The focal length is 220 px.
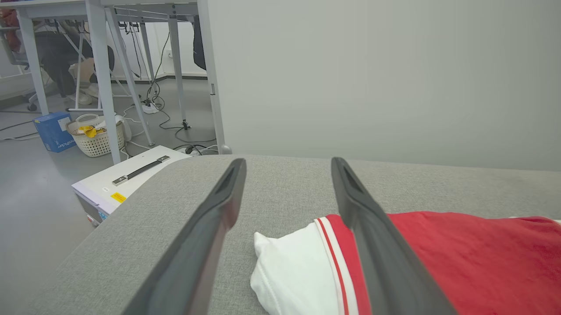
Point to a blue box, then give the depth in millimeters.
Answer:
[52, 131], 1038 millimeters

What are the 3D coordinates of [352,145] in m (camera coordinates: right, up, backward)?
(0.212, 0.012, -0.623)

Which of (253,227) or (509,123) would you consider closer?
(253,227)

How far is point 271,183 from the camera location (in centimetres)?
34.8

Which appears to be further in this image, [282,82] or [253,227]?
[282,82]

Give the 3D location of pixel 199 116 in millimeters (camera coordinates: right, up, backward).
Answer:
(-580, 242, -1538)

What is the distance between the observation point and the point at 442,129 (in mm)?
556

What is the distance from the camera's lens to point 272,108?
2.004 ft

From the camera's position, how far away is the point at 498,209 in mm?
292

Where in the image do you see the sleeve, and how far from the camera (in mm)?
(294, 271), 200 mm

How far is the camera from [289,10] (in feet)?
1.596

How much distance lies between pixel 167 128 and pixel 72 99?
1133mm

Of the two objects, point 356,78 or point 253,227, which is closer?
point 253,227

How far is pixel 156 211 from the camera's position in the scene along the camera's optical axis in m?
0.302

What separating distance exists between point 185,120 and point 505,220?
1.495m

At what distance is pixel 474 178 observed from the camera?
368 mm

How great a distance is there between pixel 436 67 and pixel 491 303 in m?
0.487

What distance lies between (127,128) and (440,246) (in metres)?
1.393

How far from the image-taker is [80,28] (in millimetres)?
1544

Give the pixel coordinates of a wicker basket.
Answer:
(94, 140)
